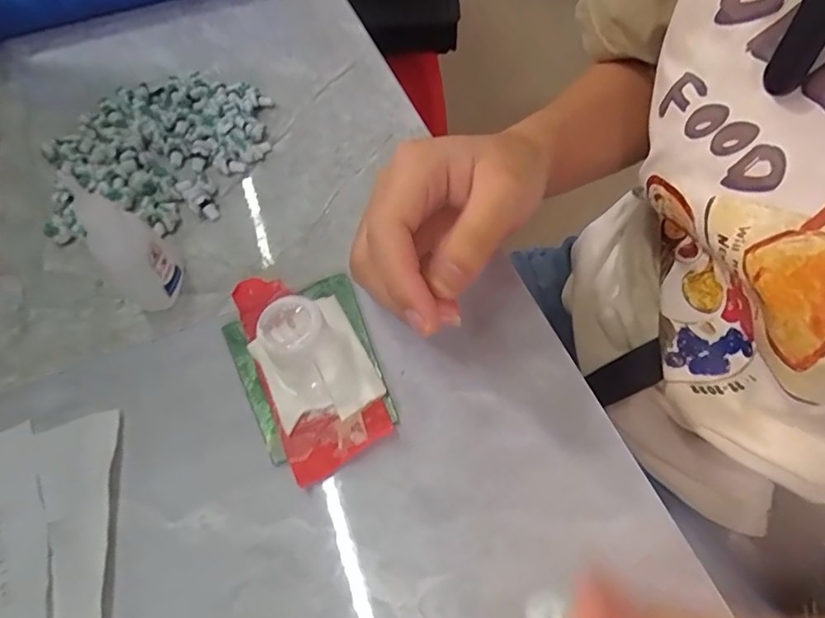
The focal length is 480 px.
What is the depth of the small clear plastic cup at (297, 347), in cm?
21.2
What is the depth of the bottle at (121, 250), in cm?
23.1
